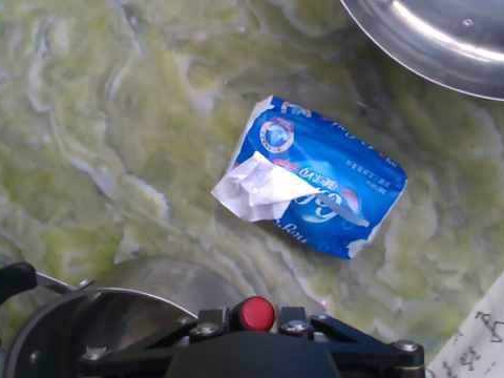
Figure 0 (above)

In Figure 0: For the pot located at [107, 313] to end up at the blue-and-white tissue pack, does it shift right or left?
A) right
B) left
A

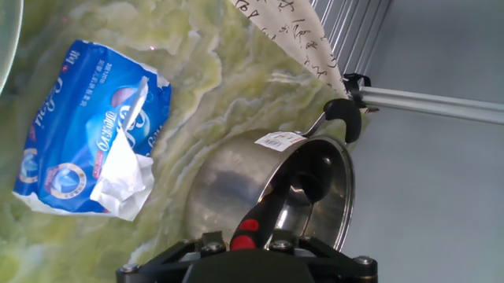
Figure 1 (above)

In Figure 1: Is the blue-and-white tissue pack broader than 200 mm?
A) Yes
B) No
B

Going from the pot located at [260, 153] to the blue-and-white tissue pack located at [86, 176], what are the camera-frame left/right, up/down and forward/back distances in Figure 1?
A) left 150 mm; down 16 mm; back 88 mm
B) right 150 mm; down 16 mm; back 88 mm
A

